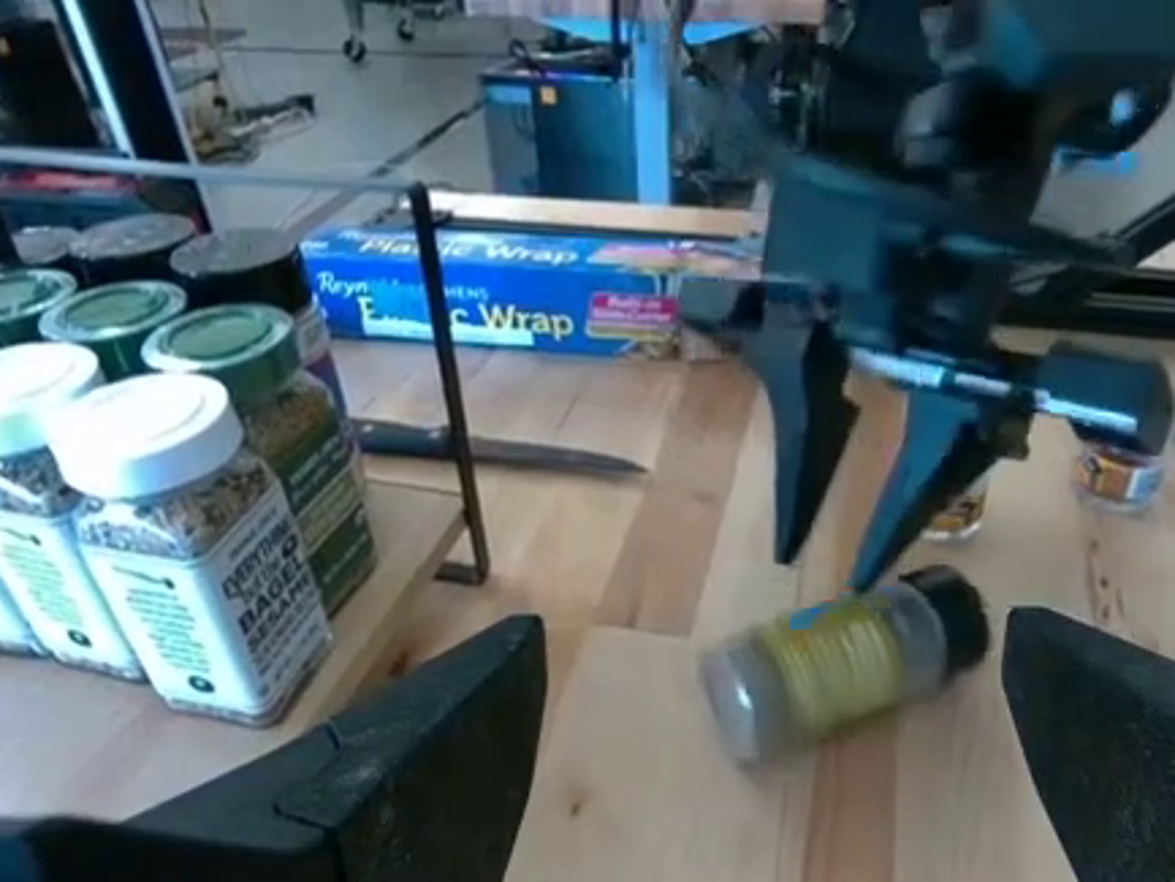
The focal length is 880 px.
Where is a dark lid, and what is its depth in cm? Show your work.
Location: (937, 582)
Endpoints: (931, 568), (978, 662)
Size in the image = √((978 − 931)² + (662 − 568)²) = 105 px
Real size ≈ 3.9 cm
Depth = focal length × real size / size in the image = 880 × 3.9 / 105 = 32.7 cm
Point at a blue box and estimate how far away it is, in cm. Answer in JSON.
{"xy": [552, 294], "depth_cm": 55.5}
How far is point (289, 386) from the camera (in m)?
0.284
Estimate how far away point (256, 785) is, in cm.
6.3
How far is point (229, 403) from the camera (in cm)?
24.8
